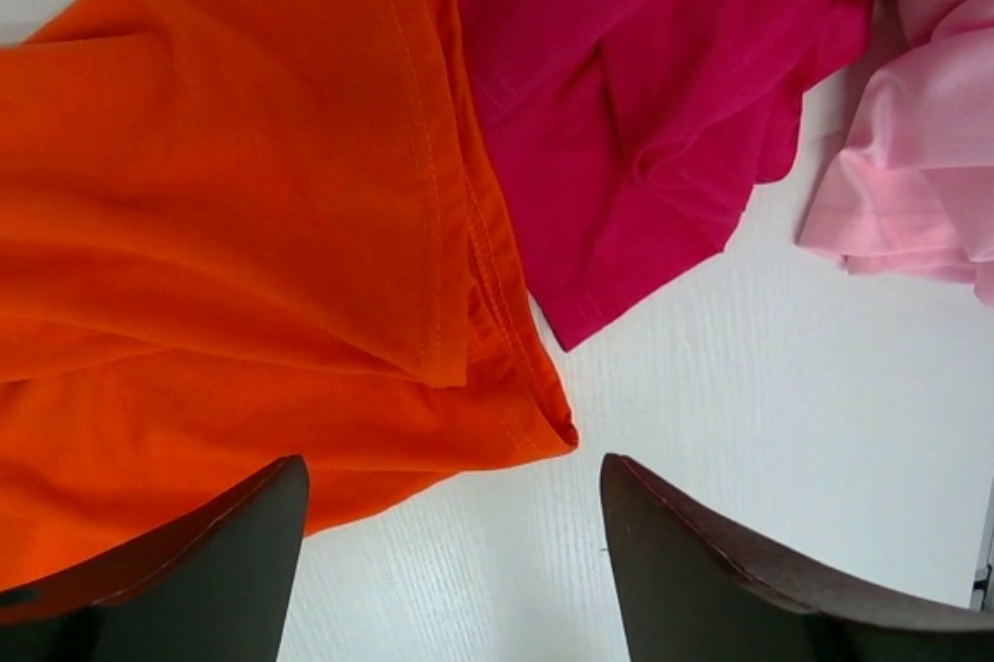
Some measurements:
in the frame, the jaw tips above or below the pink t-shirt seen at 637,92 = below
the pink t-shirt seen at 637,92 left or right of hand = right
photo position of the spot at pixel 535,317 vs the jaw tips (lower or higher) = higher
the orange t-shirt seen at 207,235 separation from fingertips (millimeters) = 170
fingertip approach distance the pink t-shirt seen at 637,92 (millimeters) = 161
